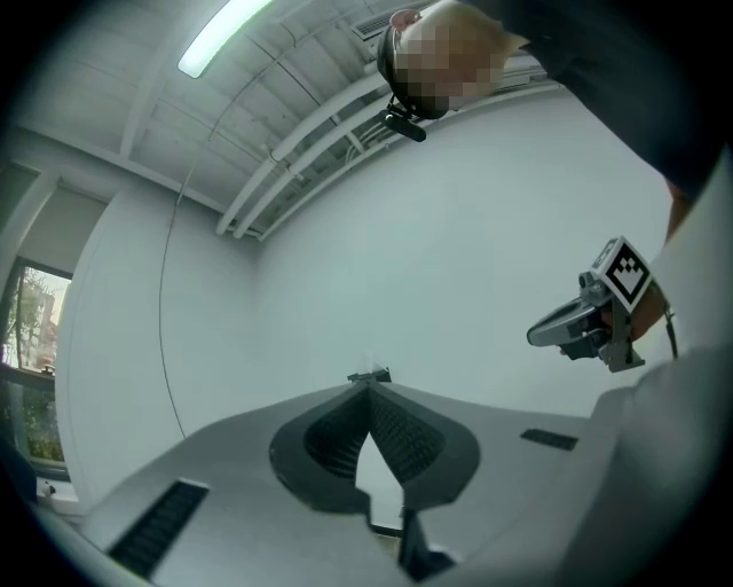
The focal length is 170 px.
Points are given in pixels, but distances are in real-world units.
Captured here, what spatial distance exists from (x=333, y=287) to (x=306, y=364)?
54.4 centimetres

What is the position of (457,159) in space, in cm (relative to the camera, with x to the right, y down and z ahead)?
(56.0, -85.4, 84.2)

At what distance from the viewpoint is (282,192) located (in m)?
1.633

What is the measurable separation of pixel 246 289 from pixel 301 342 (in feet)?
3.041

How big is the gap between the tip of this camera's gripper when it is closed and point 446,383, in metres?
0.729

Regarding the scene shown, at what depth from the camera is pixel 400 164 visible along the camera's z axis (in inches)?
41.09

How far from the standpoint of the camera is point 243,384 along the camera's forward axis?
3.782 feet

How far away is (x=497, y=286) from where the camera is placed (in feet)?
2.125

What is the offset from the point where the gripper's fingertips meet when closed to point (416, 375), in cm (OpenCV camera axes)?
(21.6, 31.0, 63.1)

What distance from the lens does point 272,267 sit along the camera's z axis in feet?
5.030

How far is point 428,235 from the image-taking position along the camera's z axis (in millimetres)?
849

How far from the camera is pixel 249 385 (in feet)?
3.897

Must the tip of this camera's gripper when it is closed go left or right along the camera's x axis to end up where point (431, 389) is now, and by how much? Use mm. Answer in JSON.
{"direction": "right", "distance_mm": 276}

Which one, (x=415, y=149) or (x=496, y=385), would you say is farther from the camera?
(x=415, y=149)

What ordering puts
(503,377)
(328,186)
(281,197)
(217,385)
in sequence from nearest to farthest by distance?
(503,377) < (217,385) < (328,186) < (281,197)

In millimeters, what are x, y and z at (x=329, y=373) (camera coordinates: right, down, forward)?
(-229, 458, 972)

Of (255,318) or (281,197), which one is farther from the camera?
(281,197)

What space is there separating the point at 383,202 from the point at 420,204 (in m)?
0.260

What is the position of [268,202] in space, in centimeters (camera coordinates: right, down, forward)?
(-88.0, -83.9, 130.5)

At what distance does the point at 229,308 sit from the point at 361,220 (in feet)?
4.445

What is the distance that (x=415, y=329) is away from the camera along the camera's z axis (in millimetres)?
789

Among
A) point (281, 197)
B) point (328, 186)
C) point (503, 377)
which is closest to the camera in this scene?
point (503, 377)

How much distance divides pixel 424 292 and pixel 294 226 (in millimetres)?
1339

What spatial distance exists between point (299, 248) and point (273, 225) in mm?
549

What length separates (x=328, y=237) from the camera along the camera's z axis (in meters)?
1.219

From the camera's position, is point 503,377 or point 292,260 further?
point 292,260

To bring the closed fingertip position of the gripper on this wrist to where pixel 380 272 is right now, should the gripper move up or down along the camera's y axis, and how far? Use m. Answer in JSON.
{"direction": "up", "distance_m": 0.187}
